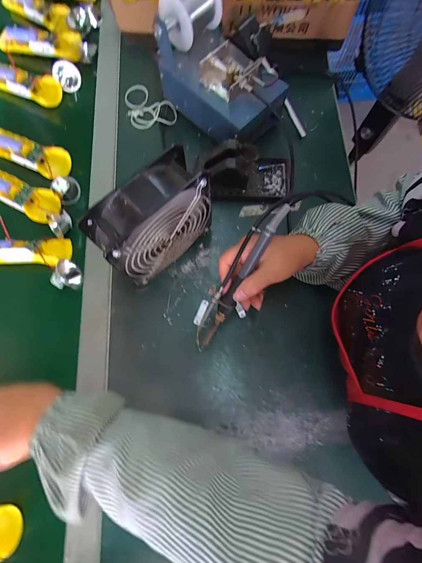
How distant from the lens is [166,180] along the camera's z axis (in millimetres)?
305

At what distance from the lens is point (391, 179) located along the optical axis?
149.2cm

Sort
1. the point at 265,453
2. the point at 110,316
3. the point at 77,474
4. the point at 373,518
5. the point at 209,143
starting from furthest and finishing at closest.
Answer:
1. the point at 209,143
2. the point at 110,316
3. the point at 265,453
4. the point at 77,474
5. the point at 373,518

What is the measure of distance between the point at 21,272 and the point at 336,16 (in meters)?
0.680

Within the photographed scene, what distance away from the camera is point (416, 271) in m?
0.255

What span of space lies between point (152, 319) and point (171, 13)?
0.435 m

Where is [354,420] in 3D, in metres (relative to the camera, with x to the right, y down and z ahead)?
(0.155, 0.150, 0.296)

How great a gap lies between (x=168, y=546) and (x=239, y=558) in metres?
0.057

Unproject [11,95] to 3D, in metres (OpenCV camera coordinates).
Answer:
(-0.383, -0.356, 0.526)

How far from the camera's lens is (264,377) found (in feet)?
1.261

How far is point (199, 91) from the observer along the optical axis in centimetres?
41.8

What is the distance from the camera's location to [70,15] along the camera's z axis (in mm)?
524

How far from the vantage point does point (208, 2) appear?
1.323ft

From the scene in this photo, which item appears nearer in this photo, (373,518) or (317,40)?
(373,518)

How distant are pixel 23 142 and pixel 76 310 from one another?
0.972 feet

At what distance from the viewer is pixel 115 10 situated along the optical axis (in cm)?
47.7

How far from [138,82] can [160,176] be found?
0.319 meters

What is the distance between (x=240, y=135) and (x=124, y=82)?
0.826ft

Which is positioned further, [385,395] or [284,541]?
[385,395]

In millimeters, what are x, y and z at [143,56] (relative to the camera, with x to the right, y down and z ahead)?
(-130, -434, 531)

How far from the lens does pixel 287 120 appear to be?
1.504 ft

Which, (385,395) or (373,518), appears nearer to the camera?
(373,518)

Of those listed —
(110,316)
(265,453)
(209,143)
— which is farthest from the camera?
(209,143)
